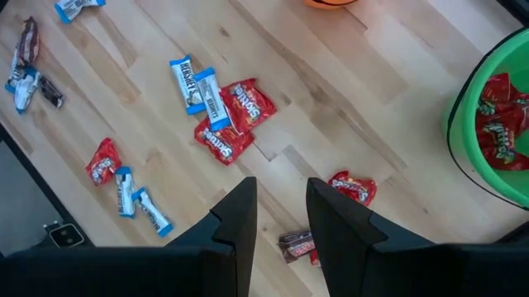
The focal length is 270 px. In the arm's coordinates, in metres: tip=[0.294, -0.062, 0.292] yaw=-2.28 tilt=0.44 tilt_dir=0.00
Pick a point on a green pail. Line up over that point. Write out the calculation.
Green pail: at (496, 131)
Spot straight below the gripper: (329, 153)
Gap right in the picture ≈ 0.194 m
Gap up in the picture ≈ 0.030 m
Picture right, in the arm's axes = (cos(yaw), sin(yaw)) = (cos(-2.28), sin(-2.28)) = (-0.651, -0.759)
Picture up, in the arm's axes = (-sin(yaw), cos(yaw)) = (0.759, -0.651)
Move = gap right · picture right + gap up · picture up = 0.194 · (-0.651, -0.759) + 0.030 · (0.759, -0.651) = (-0.104, -0.167) m
Goal = tip + move = (0.294, -0.062) + (-0.104, -0.167) = (0.190, -0.229) m
Length of the move = √((-0.104)² + (-0.167)²) = 0.197 m
Lined up before moving (within 0.02 m)? 0.197 ≥ 0.02, so no
